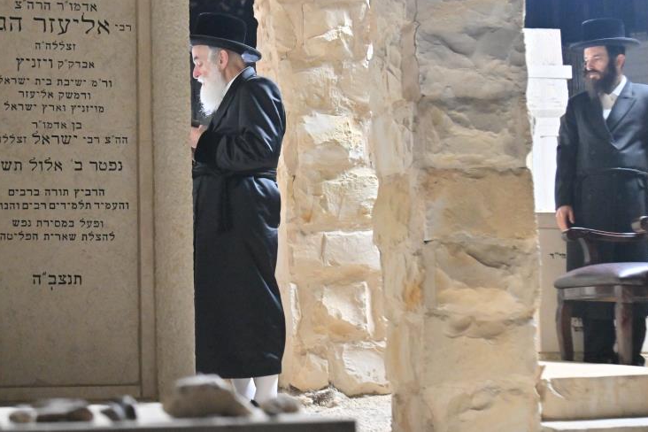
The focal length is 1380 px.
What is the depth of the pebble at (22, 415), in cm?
205.0
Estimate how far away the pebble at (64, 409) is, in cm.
205.0
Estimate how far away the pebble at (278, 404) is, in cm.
205.0
